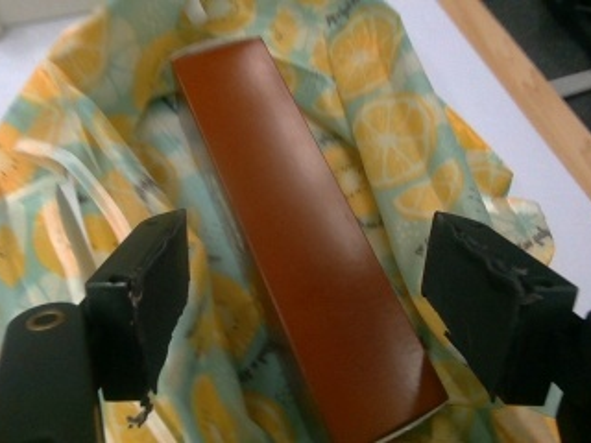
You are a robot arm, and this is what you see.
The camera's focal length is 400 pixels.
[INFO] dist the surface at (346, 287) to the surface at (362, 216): 0.078 m.
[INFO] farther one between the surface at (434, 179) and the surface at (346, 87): The surface at (346, 87).
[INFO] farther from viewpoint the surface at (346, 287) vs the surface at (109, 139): The surface at (346, 287).
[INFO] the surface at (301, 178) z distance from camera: 0.176 m.
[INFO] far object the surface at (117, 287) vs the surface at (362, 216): The surface at (362, 216).
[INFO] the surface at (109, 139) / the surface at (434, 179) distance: 0.135 m.
